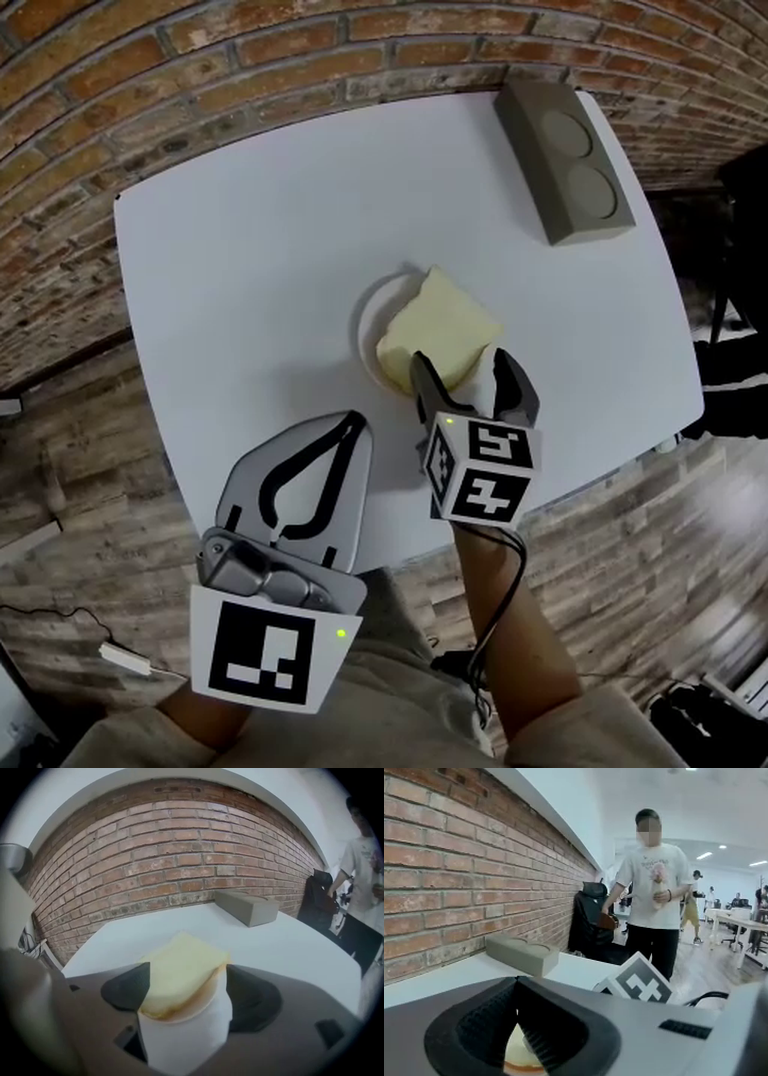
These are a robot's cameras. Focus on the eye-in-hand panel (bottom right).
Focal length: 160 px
- estimated depth of the person at column 652, row 900: 46.5 in
- camera depth of point column 416, row 951: 11.0 in
- point column 544, row 884 depth: 38.5 in
- viewer distance to point column 557, row 785: 27.5 in
